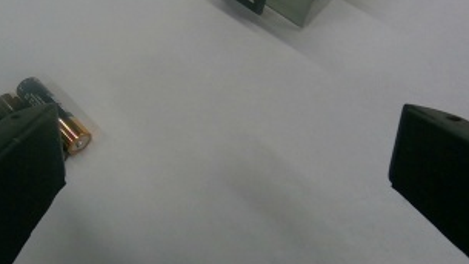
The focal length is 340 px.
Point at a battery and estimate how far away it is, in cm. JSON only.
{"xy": [36, 95], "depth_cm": 17.6}
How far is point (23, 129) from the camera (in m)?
0.075
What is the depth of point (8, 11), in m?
0.217
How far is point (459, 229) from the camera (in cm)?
7.4
